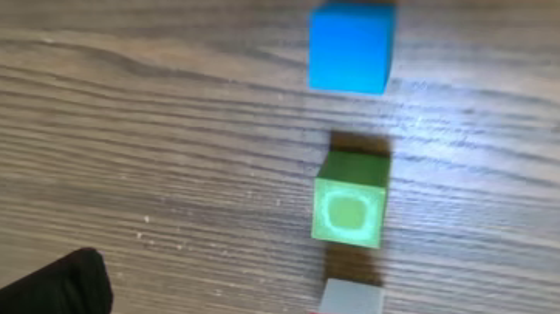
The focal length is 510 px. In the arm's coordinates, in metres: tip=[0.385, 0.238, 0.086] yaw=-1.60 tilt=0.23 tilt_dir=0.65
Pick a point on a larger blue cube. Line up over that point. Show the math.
Larger blue cube: pixel (350, 54)
Going straight down, the gripper lands at: (395, 108)
Gap right in the picture ≈ -0.014 m
Gap up in the picture ≈ 0.026 m
Picture right, in the arm's axes = (cos(yaw), sin(yaw)) = (cos(-1.60), sin(-1.60)) = (-0.029, -1.000)
Picture up, in the arm's axes = (-sin(yaw), cos(yaw)) = (1.000, -0.029)
Move = gap right × picture right + gap up × picture up = -0.014 × (-0.029, -1.000) + 0.026 × (1.000, -0.029) = (0.026, 0.013) m
Target = tip + move = (0.385, 0.238) + (0.026, 0.013) = (0.411, 0.251) m
Length of the move = √(0.026² + 0.013²) = 0.029 m
Already lined up (within 0.02 m)? 0.029 ≥ 0.02, so no
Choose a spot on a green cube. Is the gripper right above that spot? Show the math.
Green cube: pixel (350, 183)
Going straight down, the gripper lands at: (395, 108)
Gap right in the picture ≈ -0.013 m
Gap up in the picture ≈ -0.022 m
Picture right, in the arm's axes = (cos(yaw), sin(yaw)) = (cos(-1.60), sin(-1.60)) = (-0.029, -1.000)
Picture up, in the arm's axes = (-sin(yaw), cos(yaw)) = (1.000, -0.029)
Move = gap right × picture right + gap up × picture up = -0.013 × (-0.029, -1.000) + (-0.022) × (1.000, -0.029) = (-0.022, 0.014) m
Target = tip + move = (0.385, 0.238) + (-0.022, 0.014) = (0.363, 0.252) m
Length of the move = √((-0.022)² + 0.014²) = 0.026 m
Lined up (within 0.02 m)? 0.026 ≥ 0.02, so no
